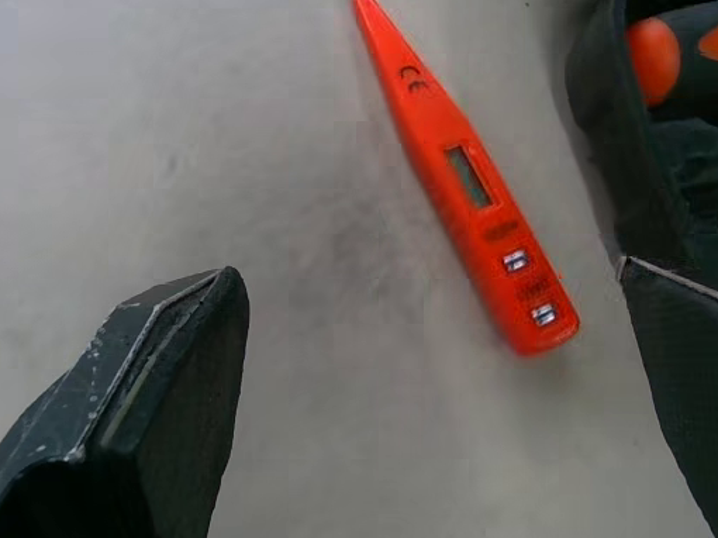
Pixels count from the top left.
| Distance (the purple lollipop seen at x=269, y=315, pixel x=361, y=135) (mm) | No purple lollipop in this image |
